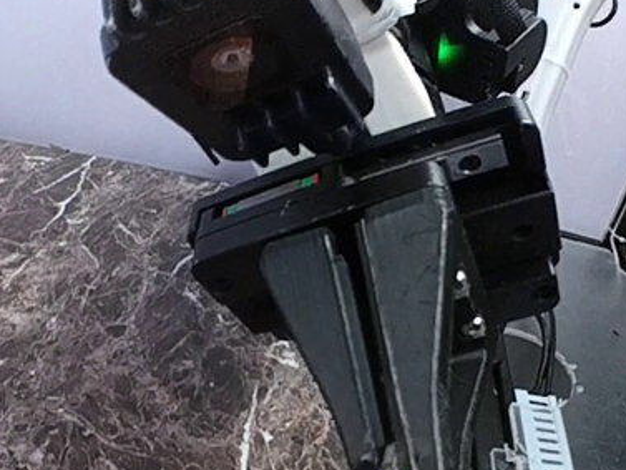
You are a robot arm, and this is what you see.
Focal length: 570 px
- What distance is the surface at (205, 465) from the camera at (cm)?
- I'd estimate 34.1 cm.
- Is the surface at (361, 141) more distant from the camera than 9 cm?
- Yes
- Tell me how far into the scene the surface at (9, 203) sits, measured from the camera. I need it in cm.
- The camera is 56.7 cm from the surface at (9, 203).
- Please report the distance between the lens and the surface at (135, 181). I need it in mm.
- Roughly 652 mm.
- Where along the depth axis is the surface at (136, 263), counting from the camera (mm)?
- The depth is 514 mm.
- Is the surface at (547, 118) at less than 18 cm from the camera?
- No
